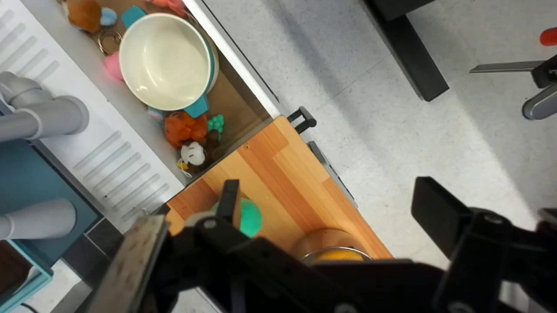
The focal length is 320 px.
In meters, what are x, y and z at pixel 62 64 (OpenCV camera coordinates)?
(-0.263, -0.113, 0.390)

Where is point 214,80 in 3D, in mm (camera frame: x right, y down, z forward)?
(-90, -108, 450)

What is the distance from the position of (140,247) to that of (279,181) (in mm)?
330

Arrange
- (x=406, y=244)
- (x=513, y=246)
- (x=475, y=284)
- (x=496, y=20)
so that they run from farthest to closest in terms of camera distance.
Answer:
1. (x=406, y=244)
2. (x=496, y=20)
3. (x=513, y=246)
4. (x=475, y=284)

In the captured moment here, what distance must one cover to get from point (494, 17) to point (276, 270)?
112.4 centimetres

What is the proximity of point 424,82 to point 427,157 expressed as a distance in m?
0.243

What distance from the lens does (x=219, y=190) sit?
0.430 m

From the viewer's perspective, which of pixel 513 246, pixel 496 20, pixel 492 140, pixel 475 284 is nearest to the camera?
pixel 475 284

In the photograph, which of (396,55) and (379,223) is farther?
(379,223)

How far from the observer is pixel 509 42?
0.933m

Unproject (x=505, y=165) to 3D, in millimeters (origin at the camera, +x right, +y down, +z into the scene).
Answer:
(736, 29, 1034)

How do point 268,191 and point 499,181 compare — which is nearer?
point 268,191

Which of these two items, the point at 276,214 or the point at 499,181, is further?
the point at 499,181

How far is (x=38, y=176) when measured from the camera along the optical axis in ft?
1.159

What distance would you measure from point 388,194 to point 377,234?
0.153 metres

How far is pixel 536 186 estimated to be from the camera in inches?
41.40

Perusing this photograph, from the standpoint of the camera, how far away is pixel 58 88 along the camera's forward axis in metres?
0.396

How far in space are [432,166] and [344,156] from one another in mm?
286

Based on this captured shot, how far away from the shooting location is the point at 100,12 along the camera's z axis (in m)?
0.447

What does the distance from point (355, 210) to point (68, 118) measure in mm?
377

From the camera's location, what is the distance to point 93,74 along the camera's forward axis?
1.343 feet

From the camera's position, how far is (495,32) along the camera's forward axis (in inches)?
36.49

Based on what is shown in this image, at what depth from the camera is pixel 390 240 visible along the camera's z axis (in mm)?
1113
